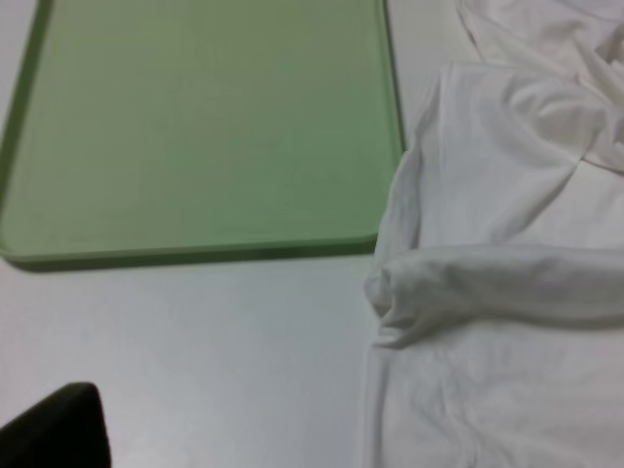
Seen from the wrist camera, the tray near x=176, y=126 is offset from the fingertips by 0.119m to the left.
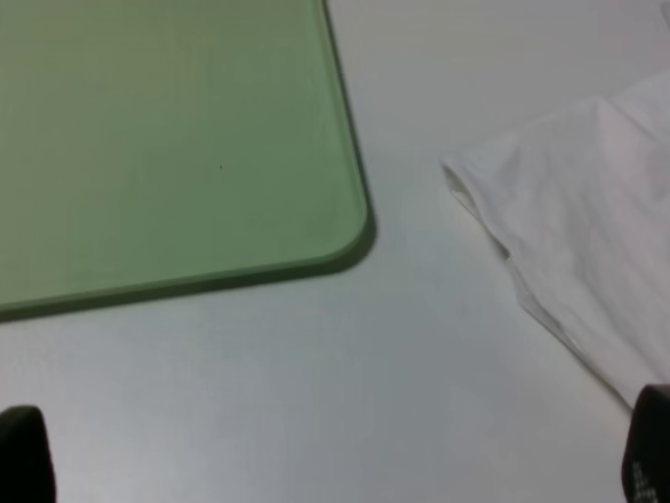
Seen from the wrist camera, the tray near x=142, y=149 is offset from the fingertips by 0.109m to the left.
